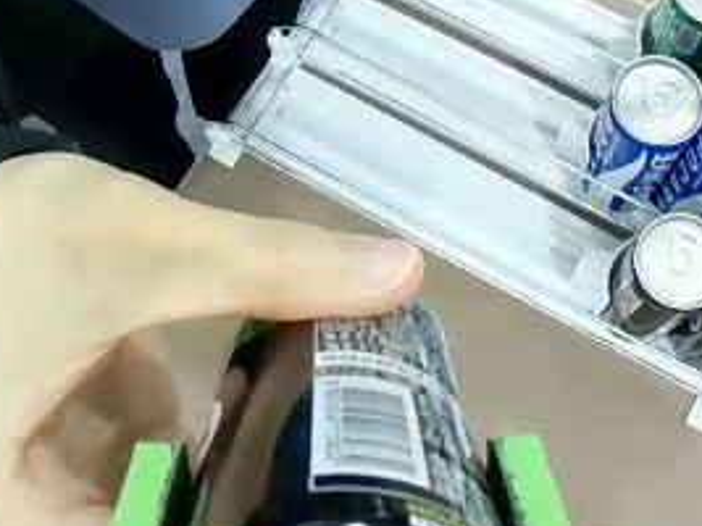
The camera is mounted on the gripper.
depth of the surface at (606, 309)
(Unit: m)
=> 0.589 metres
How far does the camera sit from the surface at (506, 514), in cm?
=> 13.2 centimetres
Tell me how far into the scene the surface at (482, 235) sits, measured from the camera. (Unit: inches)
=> 24.0 inches
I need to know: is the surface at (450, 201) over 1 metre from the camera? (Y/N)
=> N
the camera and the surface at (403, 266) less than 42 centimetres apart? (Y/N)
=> Y
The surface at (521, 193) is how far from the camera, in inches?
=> 24.1 inches
